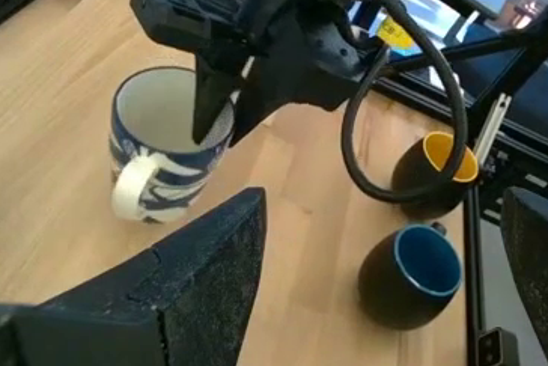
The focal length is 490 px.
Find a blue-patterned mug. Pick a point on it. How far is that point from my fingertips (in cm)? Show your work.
Where the fingertips would meet: pixel (382, 206), depth: about 11.0 cm
Blue-patterned mug: pixel (163, 166), depth: about 32.4 cm
Forward = object depth - fingertip depth = 32.4 - 11.0 = 21.4 cm
Right of the fingertips: about -12.6 cm
Down from the fingertips: about 1.1 cm
Total distance = sqrt(forward^2 + right^2 + down^2) = sqrt(21.4^2 + (-12.6)^2 + 1.1^2) = 24.9 cm
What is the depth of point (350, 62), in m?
0.314
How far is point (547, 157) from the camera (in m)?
0.959
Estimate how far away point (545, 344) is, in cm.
8.6
